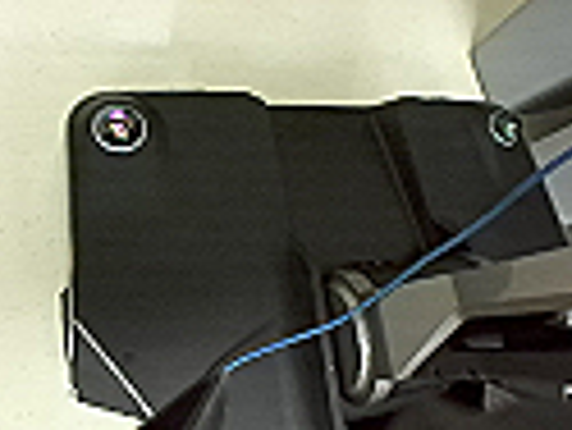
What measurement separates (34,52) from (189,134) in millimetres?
453

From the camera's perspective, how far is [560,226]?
2.004ft

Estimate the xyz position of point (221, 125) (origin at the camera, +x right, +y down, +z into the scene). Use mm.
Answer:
(-74, -104, 484)

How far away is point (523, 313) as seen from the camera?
0.881 ft

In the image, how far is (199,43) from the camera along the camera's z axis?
0.83m

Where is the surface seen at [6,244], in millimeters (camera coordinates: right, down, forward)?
(-430, 46, 643)

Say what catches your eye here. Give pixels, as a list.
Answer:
- thin blue cable (414,267)

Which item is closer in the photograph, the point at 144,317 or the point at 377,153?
the point at 144,317

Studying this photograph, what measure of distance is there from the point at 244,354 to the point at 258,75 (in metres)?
0.63

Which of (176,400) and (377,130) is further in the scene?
(377,130)

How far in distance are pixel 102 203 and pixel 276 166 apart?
0.19 metres

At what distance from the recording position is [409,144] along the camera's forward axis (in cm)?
56.0

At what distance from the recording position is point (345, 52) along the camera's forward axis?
0.94m

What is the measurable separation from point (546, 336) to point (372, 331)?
0.412ft

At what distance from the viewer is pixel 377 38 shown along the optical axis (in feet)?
3.22

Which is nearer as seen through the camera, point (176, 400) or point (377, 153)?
point (176, 400)

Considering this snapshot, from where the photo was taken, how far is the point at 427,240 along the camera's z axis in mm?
532

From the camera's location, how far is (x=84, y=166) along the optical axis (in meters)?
0.43
